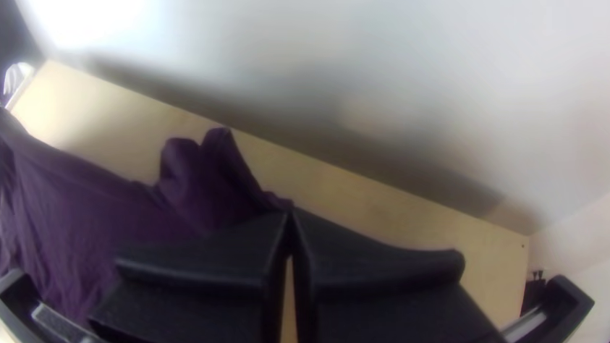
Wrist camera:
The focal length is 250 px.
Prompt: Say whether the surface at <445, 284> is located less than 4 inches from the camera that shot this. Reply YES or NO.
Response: YES

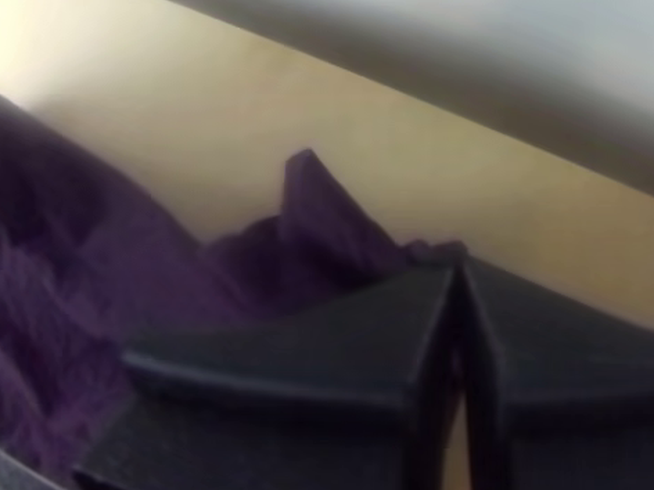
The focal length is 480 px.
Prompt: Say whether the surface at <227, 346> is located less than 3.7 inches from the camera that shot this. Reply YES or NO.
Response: YES

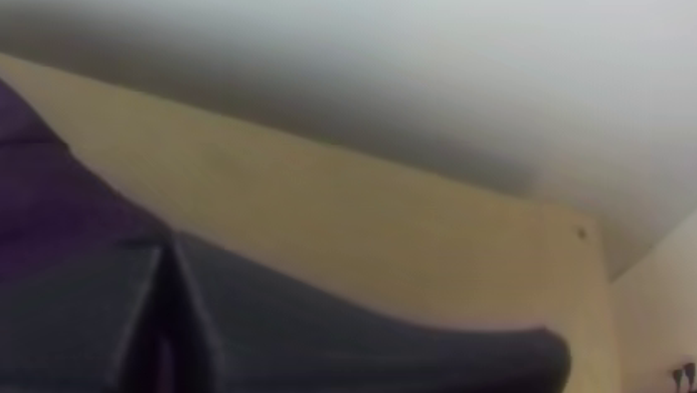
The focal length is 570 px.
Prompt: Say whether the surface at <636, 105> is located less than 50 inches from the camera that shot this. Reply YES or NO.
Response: YES

